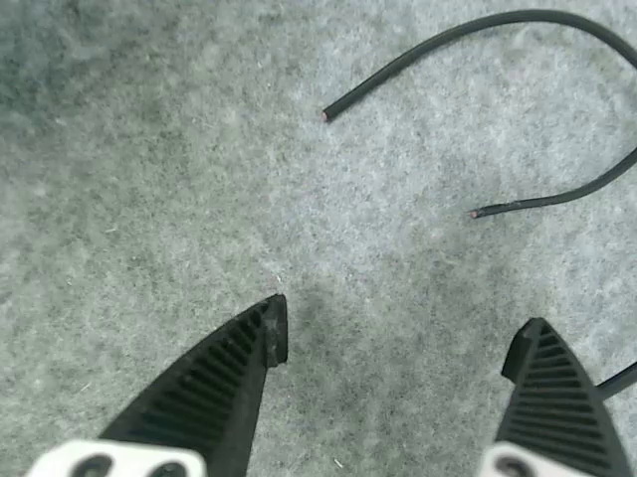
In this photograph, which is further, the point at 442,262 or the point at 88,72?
the point at 442,262

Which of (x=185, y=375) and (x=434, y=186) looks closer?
(x=185, y=375)

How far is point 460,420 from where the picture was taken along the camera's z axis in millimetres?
178

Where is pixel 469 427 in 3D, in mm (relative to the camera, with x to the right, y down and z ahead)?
(61, 76, 179)

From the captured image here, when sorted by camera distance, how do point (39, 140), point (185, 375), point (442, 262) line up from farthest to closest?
point (442, 262), point (39, 140), point (185, 375)

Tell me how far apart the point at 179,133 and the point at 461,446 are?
0.158 meters

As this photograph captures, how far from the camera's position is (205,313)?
15.5 centimetres

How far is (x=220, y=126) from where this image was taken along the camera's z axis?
152mm

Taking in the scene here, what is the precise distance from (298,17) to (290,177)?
2.12 inches

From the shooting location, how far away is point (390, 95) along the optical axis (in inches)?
6.38

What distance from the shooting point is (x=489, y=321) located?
17.7 cm

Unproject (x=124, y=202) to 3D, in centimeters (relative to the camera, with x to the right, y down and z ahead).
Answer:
(-6.2, -1.1, 14.7)

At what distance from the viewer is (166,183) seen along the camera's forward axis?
0.490 feet

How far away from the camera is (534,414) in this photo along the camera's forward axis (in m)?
0.088

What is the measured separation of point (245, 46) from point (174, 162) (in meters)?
0.045

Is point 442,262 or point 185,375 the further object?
point 442,262

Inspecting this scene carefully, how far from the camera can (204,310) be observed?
155mm

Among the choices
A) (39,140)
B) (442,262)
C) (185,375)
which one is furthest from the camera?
(442,262)

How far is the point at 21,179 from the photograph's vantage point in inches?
5.56

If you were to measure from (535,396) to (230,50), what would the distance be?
0.133 m

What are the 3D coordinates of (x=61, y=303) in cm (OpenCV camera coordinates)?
(-8.2, 2.2, 14.6)

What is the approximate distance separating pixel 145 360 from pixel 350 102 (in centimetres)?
11.2

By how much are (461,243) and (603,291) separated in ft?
0.221
